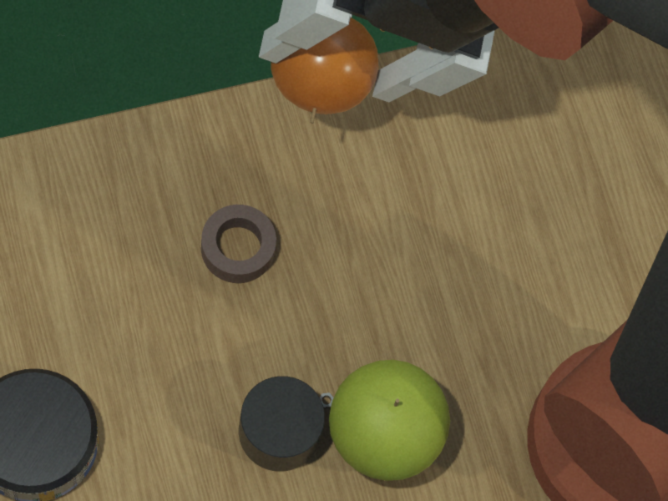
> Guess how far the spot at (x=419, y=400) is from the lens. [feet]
4 feet
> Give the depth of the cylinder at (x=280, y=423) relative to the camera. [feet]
4 feet
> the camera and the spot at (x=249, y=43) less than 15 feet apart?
yes
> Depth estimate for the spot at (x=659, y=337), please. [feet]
4 feet
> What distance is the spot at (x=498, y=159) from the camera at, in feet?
5 feet
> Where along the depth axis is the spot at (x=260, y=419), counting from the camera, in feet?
4 feet
